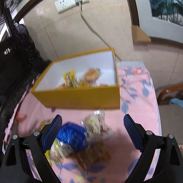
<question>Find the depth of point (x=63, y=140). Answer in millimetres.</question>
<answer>198 millimetres</answer>
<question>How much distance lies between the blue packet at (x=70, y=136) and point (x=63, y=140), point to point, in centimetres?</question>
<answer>2.3 centimetres</answer>
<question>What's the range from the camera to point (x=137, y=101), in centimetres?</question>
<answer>27.2 centimetres</answer>
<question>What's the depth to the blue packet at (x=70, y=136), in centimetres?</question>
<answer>20.3 centimetres</answer>
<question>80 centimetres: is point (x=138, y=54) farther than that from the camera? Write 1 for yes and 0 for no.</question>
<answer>0</answer>
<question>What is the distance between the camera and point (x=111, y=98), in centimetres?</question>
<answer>22.9 centimetres</answer>
